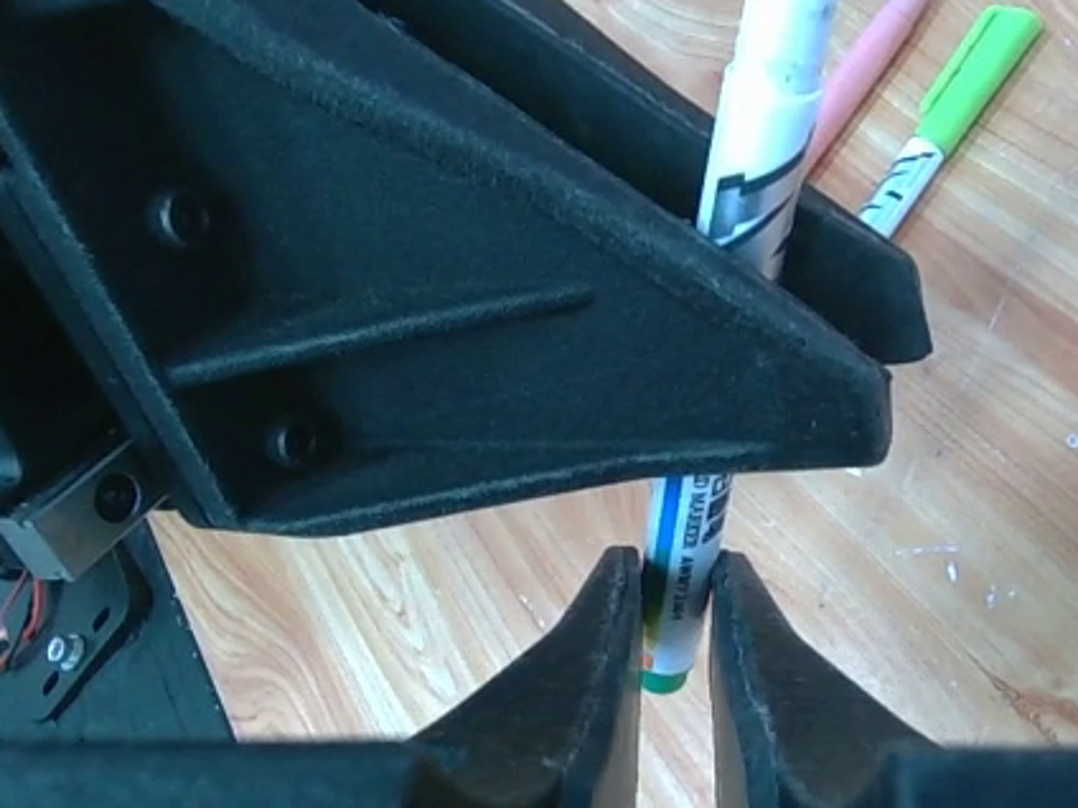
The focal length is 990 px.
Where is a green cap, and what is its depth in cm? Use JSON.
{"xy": [1002, 34], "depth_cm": 24.8}
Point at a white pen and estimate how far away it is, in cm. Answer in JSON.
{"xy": [771, 97], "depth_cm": 9.5}
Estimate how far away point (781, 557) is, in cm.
25.0
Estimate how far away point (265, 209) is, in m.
0.105
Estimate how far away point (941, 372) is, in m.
0.243
